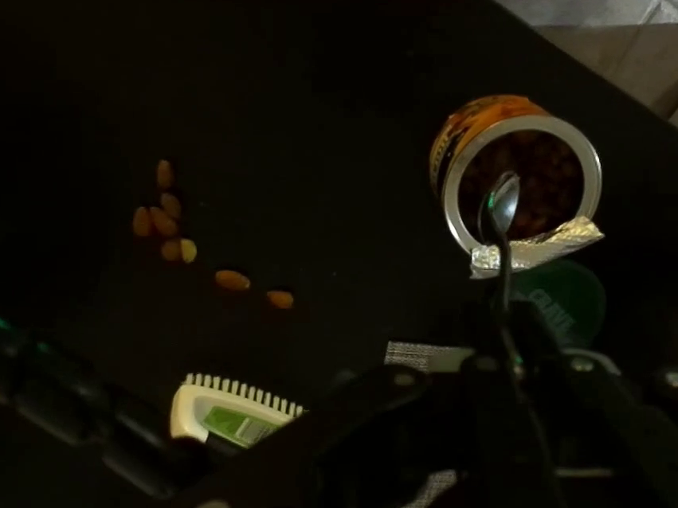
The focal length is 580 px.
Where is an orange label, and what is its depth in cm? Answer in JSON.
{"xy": [492, 108], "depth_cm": 31.6}
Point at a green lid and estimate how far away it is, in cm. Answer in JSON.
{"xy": [563, 287], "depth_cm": 40.2}
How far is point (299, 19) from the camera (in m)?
0.321
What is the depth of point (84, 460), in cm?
44.8
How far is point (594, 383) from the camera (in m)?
0.122
